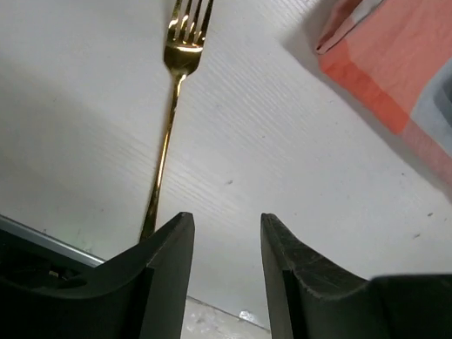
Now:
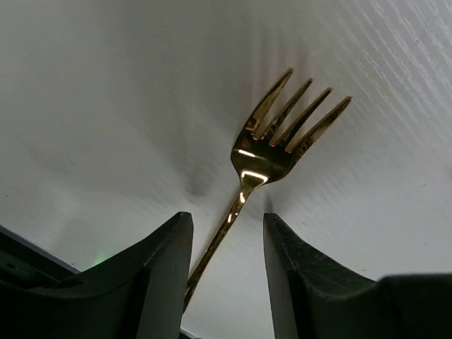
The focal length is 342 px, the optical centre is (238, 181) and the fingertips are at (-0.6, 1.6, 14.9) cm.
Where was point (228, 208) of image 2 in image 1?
[167, 106]
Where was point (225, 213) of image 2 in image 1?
[166, 112]
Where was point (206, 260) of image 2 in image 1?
[160, 169]
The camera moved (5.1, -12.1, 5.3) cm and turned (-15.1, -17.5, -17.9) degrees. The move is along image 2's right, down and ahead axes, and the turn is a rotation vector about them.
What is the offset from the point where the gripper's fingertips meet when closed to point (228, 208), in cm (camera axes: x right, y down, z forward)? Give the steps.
Match in image 1: (167, 106)
Lens distortion: small
Without the rotation = (167, 106) rotated by (15.1, 17.5, 17.9) degrees = (314, 1)
Parallax in y = 1 - 208 = -207 px
Pixels from centre = 1 - 181 = -180 px
Depth = (focal length · move down - pixels from centre · move ahead) / parallax = (342 · (-12.1) - (-180) · 5.3) / (-207) = (-4138.2 - (-954)) / (-207) = -3184.2 / (-207) = 15.4 cm
Right of the camera = (x - centre x) · depth / focal length = (228 - 238) · 15.4 / 342 = -0.5 cm
Down from the camera = (y - centre y) · depth / focal length = (208 - 181) · 15.4 / 342 = 1.2 cm
Offset = (right, down, depth) - fingertips = (-0.5, 1.2, 15.4) - (-0.6, 1.6, 14.9) = (0.1, -0.4, 0.5) cm
Between the fingers? maybe
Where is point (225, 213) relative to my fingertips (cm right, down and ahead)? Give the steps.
Match in image 1: (166, 112)
Lens distortion: small
Without the rotation = (166, 112) rotated by (15.1, 17.5, 17.9) degrees = (311, 8)
Parallax in y = 8 - 213 = -205 px
Pixels from centre = 8 - 181 = -173 px
Depth = (focal length · move down - pixels from centre · move ahead) / parallax = (342 · (-12.1) - (-173) · 5.3) / (-205) = (-4138.2 - (-916.9)) / (-205) = -3221.3 / (-205) = 15.7 cm
Right of the camera = (x - centre x) · depth / focal length = (225 - 238) · 15.7 / 342 = -0.6 cm
Down from the camera = (y - centre y) · depth / focal length = (213 - 181) · 15.7 / 342 = 1.5 cm
Offset = (right, down, depth) - fingertips = (-0.6, 1.5, 15.7) - (-0.6, 1.6, 14.9) = (0.0, -0.1, 0.8) cm
Between the fingers? maybe
